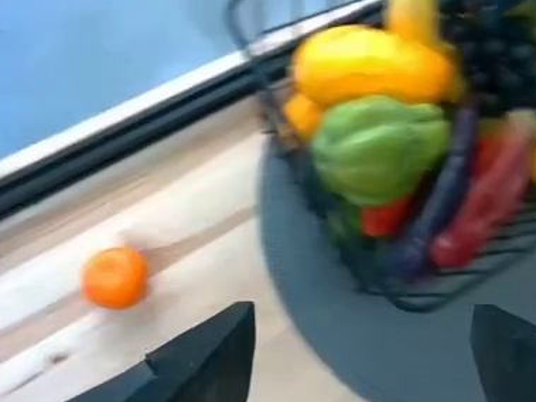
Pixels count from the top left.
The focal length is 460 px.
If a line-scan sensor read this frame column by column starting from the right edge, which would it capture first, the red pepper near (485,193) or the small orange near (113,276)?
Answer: the red pepper
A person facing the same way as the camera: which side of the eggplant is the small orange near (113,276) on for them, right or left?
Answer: left
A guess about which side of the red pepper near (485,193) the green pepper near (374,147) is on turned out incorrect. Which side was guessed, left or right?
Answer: right
